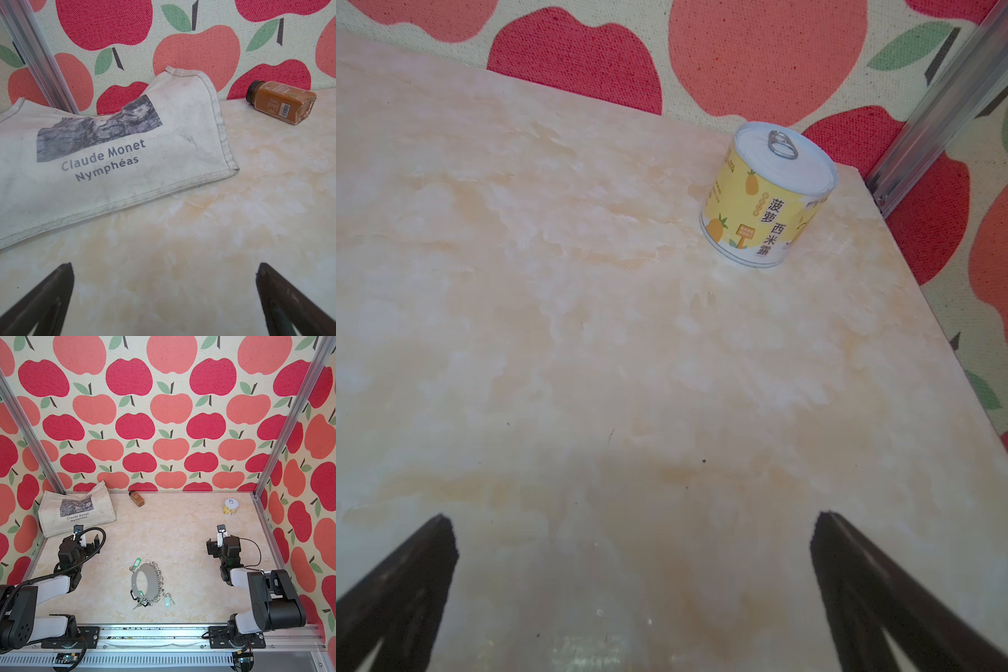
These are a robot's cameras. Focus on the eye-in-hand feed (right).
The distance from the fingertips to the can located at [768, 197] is 21 cm.
